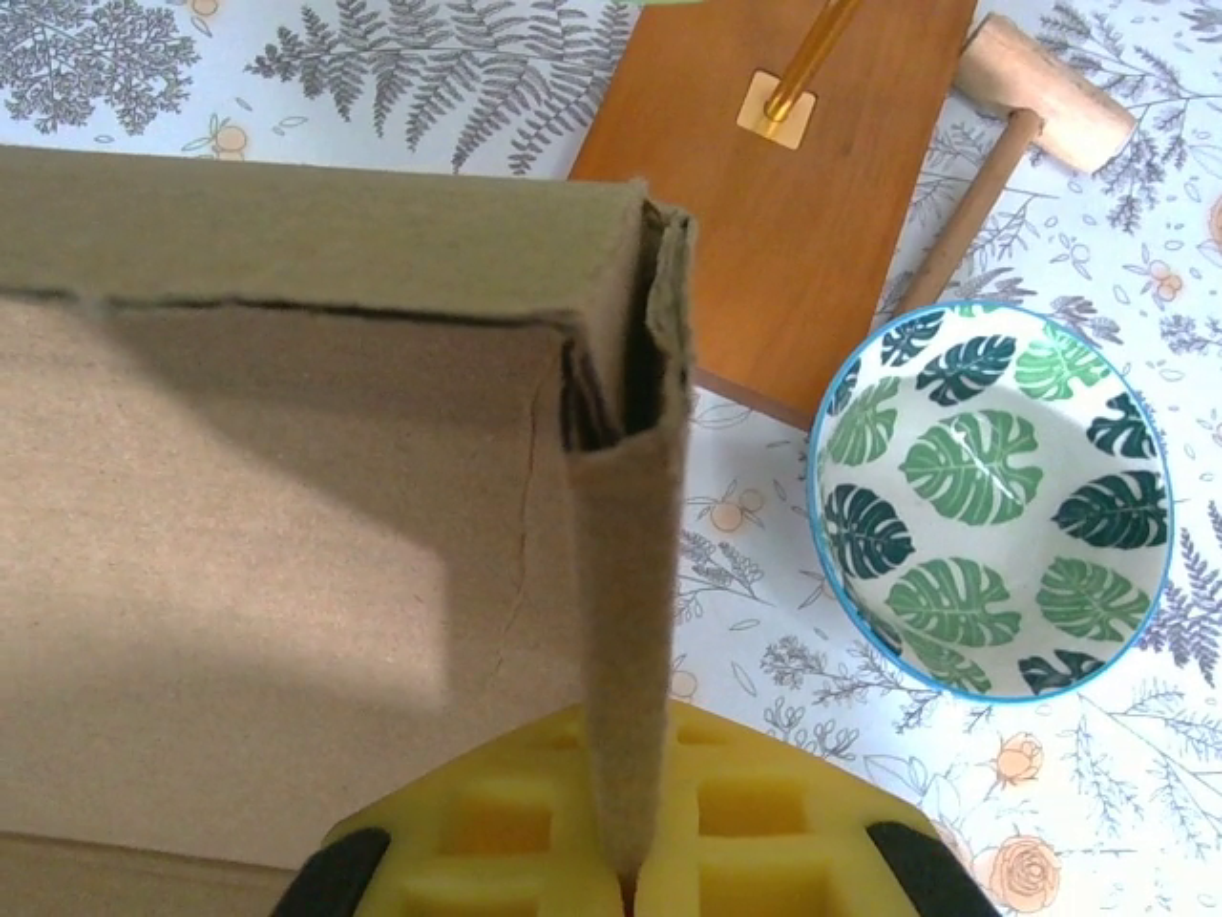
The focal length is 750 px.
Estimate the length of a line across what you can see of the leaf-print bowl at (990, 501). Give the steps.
Real size ≈ 12.1 cm
Opposite edges: (961, 303), (1018, 700)
Size in the image = √((1018 - 961)² + (700 - 303)²) = 401 px
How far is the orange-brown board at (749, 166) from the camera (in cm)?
27.7
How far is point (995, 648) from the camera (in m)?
0.237
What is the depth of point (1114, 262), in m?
0.308
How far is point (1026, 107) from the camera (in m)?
0.292
